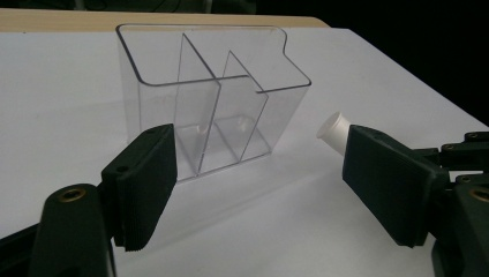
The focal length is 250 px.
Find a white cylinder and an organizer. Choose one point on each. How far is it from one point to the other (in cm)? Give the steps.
White cylinder: pixel (335, 128), depth ≈ 18.8 cm
Organizer: pixel (215, 82), depth ≈ 13.8 cm
Offset across the image ≈ 8.7 cm
Depth offset = 18.8 - 13.8 = 5.0 cm
Distance = √(offset across the image² + depth offset²) = √(8.7² + 5.0²) = 10.0 cm
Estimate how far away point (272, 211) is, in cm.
20.9
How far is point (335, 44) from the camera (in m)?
0.487
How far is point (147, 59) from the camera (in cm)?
17.2
